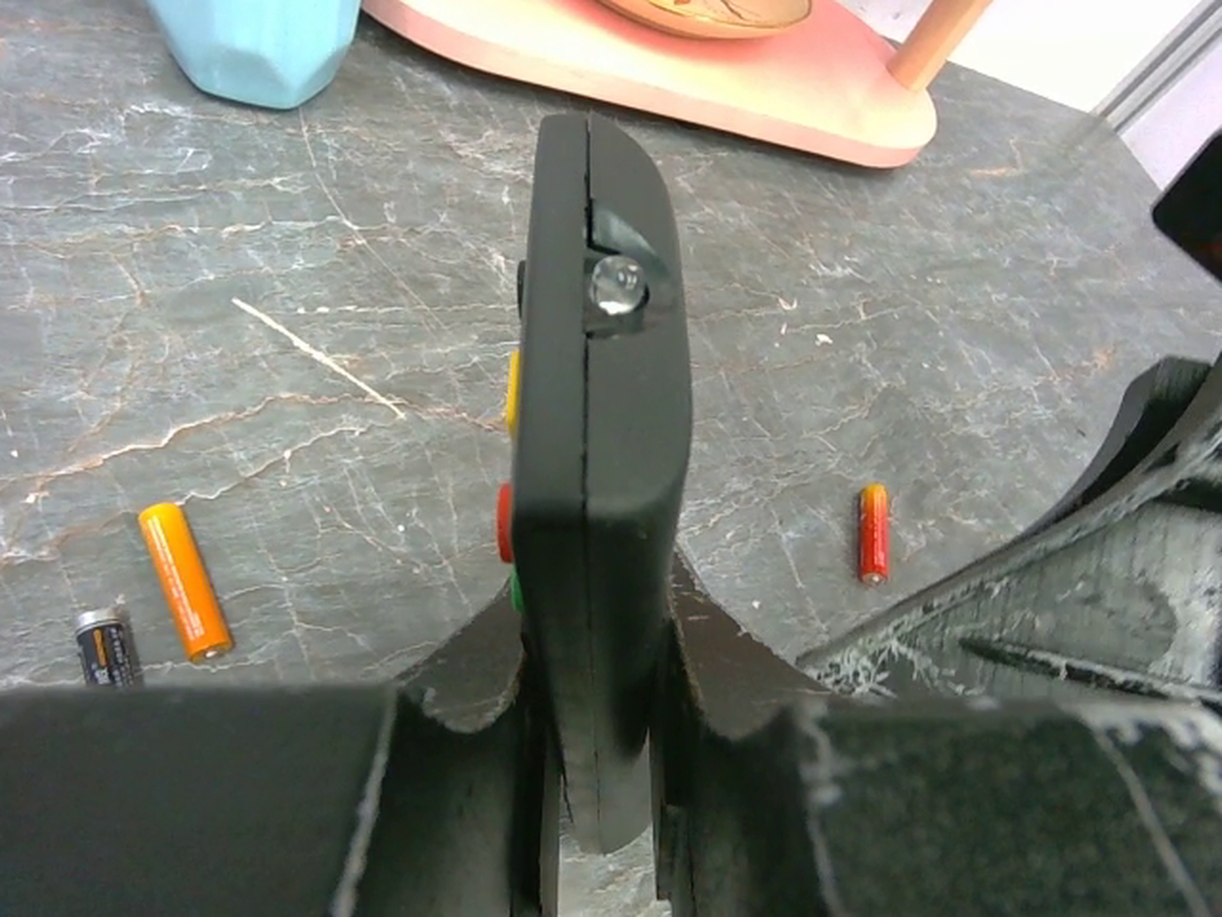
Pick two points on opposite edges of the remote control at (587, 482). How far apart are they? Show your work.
True size ≈ 1.4 cm
Edge pixels: (512, 480), (682, 486)
Apparent size = √((682 − 512)² + (486 − 480)²) = 170 px
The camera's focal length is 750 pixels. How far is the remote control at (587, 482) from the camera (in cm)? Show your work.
Distance from the camera = focal length × true size ÷ apparent size = 750 × 1.4 ÷ 170 = 6.2 cm
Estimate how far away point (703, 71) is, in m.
0.399
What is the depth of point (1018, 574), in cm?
13.5
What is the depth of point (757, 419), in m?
0.317
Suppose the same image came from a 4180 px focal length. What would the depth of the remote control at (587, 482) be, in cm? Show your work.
Distance from the camera = focal length × true size ÷ apparent size = 4180 × 1.4 ÷ 170 = 34.4 cm
